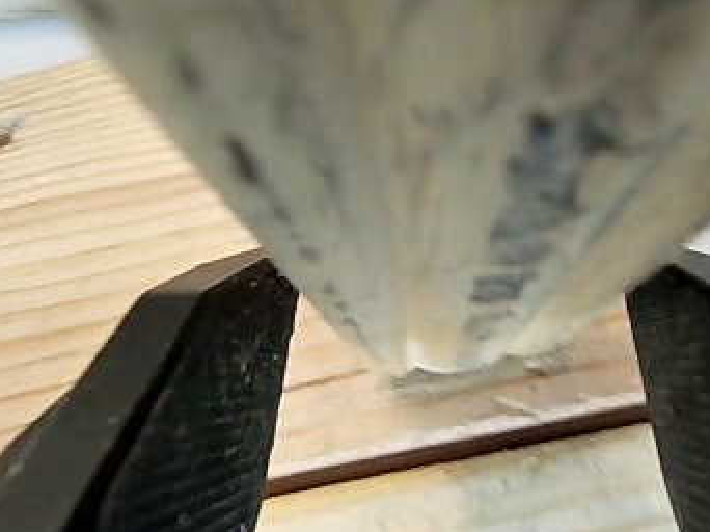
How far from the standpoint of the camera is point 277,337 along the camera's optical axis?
0.306 feet

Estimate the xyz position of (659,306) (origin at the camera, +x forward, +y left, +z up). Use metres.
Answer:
(0.079, -0.040, -0.005)

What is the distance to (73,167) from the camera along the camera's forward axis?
18.0 centimetres

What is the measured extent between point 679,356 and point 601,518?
0.161ft

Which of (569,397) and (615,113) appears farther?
(569,397)

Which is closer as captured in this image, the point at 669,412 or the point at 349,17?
the point at 349,17

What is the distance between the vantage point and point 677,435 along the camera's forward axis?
75 millimetres

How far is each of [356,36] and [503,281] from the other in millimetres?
32

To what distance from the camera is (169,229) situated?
16.0 cm

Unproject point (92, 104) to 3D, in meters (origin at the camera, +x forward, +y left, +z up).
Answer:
(0.192, 0.075, 0.047)

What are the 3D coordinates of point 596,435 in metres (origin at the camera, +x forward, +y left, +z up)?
(0.115, -0.045, -0.032)

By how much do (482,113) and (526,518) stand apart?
0.292ft

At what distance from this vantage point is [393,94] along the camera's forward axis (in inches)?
1.89

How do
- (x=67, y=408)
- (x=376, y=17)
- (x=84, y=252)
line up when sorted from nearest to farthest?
1. (x=376, y=17)
2. (x=67, y=408)
3. (x=84, y=252)

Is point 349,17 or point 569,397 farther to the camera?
point 569,397

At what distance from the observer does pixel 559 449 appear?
11.5cm

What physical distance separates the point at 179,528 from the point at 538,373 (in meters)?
0.073

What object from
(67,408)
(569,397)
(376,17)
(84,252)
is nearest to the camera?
(376,17)

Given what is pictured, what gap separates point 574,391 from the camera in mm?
115

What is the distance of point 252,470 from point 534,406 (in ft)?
0.182

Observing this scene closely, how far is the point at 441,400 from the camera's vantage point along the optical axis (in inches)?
4.79

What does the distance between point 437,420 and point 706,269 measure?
0.062 metres

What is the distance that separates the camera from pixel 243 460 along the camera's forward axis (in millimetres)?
83
